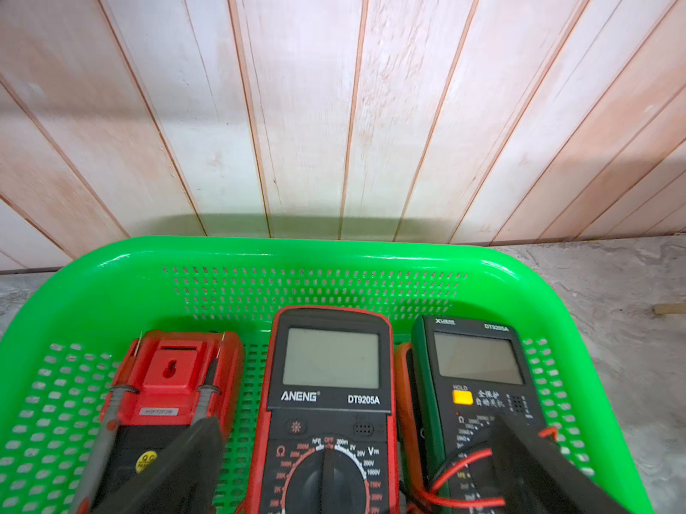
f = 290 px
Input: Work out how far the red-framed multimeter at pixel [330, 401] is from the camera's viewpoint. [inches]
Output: 6.9 inches
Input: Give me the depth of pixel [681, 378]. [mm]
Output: 296 millimetres
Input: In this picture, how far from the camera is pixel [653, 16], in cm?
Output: 18.5 centimetres
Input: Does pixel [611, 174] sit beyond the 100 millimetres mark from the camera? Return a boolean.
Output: True
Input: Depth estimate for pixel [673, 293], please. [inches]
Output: 13.8 inches
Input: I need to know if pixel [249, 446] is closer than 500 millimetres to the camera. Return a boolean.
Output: True
